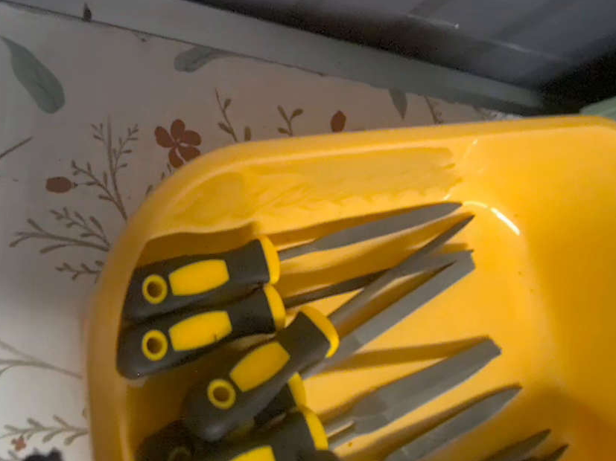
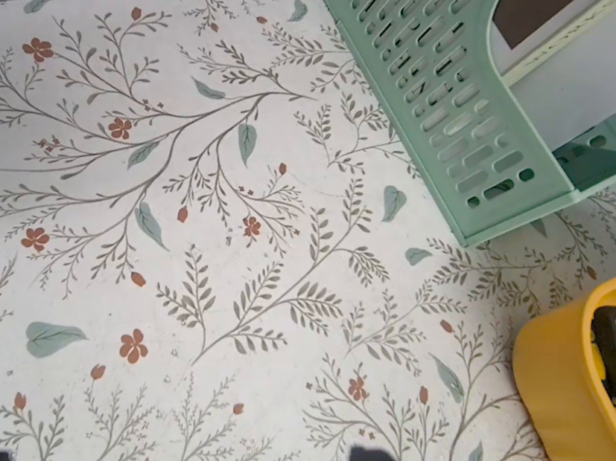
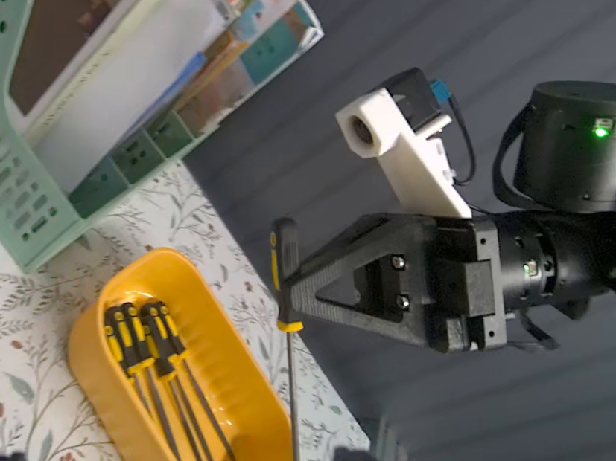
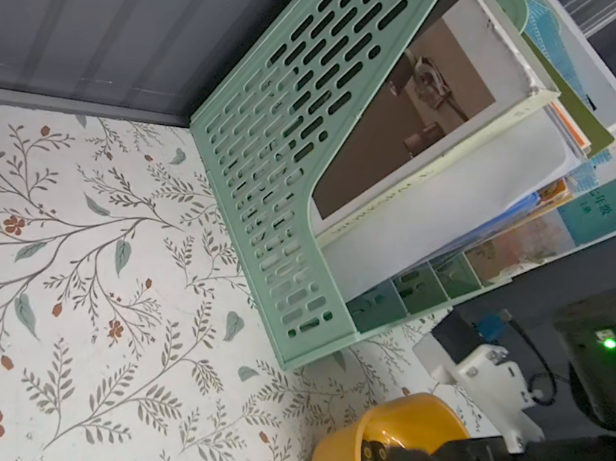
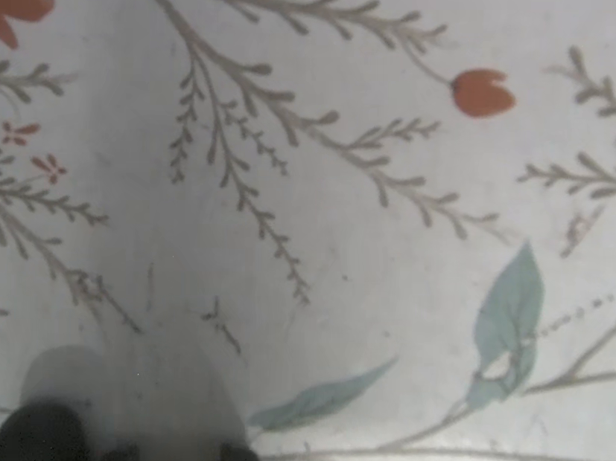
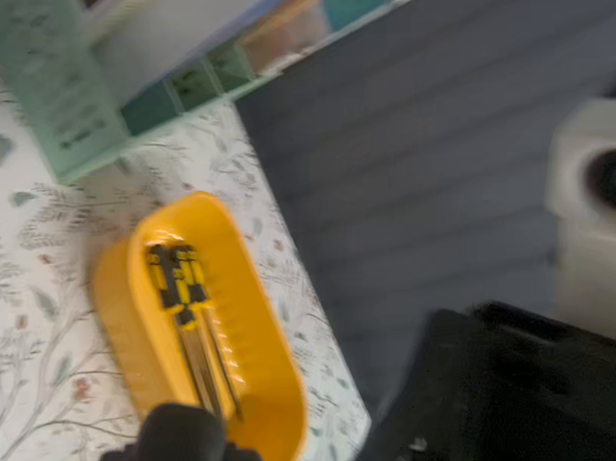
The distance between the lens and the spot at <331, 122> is 27.9 in.
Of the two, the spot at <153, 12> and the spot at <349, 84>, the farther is the spot at <349, 84>.
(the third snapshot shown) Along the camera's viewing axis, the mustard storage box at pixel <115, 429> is 15.3 in out.
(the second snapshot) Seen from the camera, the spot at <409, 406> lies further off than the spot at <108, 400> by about 3.6 in.
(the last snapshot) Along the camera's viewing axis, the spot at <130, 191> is 17.7 in out.
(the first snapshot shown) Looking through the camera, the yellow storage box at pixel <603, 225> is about 10.1 in away.
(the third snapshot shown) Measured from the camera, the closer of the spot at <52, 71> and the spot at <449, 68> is the spot at <52, 71>.
